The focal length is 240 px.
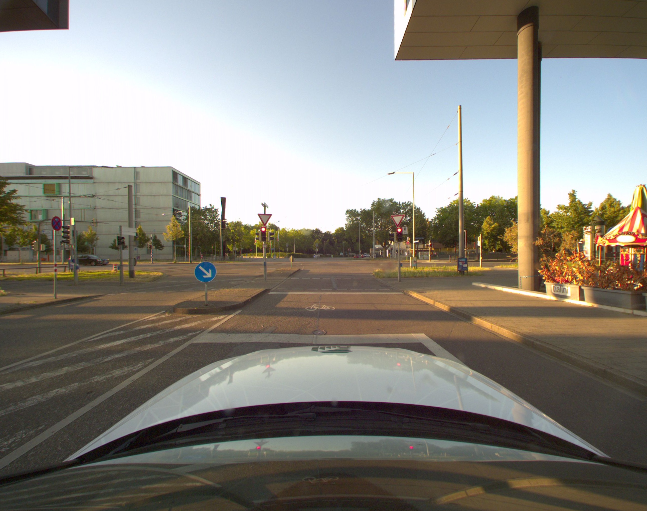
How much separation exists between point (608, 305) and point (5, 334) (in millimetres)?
13898

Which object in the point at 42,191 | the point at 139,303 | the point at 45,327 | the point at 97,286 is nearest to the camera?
the point at 45,327

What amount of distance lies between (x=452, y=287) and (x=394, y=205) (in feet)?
198

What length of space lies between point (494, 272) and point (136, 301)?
21.7m

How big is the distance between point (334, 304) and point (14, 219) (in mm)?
36452

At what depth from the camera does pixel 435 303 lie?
24.9 ft

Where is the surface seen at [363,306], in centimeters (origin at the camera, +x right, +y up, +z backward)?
(107, -157, -741)

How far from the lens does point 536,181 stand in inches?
362

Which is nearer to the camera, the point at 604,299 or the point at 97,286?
the point at 604,299

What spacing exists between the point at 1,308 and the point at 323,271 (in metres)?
17.2

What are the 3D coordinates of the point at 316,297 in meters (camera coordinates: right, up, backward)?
(-0.44, -1.61, -9.06)

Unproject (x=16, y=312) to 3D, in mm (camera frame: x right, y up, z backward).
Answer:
(-9916, -1839, -7693)

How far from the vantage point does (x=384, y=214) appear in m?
63.9

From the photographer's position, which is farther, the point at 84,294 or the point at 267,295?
the point at 84,294

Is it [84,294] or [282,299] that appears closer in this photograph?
[282,299]

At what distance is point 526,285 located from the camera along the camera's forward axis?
30.4 feet

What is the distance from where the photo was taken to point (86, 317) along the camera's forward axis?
6592mm

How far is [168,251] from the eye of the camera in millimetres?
68860

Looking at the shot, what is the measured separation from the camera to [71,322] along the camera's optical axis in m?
6.05

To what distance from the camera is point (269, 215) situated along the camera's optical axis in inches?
561

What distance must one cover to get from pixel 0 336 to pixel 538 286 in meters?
15.7

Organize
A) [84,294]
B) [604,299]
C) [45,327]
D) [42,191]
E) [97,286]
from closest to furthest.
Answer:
1. [45,327]
2. [604,299]
3. [84,294]
4. [97,286]
5. [42,191]

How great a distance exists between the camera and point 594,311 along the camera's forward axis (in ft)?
19.2
